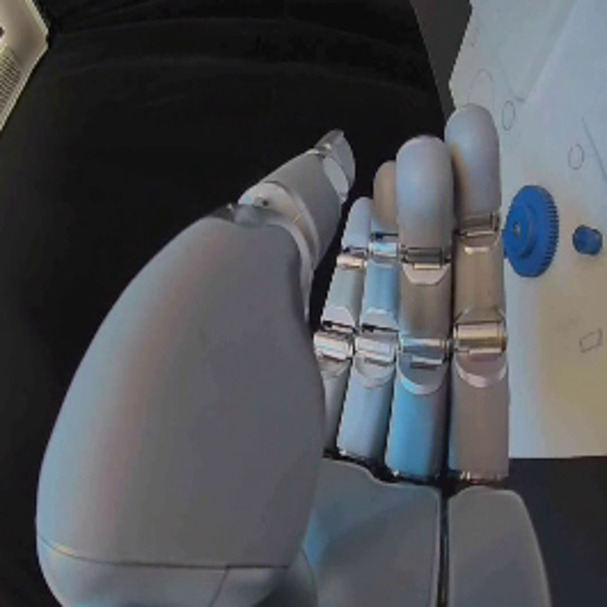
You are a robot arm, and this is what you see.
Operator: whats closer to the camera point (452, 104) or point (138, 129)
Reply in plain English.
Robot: Between point (452, 104) and point (138, 129), the one closer to the camera is point (452, 104).
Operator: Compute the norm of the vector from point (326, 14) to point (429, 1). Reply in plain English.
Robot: The 3D distance between point (326, 14) and point (429, 1) comes to 50.0 cm.
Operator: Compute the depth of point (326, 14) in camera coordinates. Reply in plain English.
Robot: Point (326, 14) appears at a camera distance of 78.5 cm.
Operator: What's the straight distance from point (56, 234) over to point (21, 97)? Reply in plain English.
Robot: distance from point (56, 234) to point (21, 97) is roughly 89.0 cm
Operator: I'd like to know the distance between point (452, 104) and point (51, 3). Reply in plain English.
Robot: The Euclidean distance from point (452, 104) to point (51, 3) measures 184.6 cm.
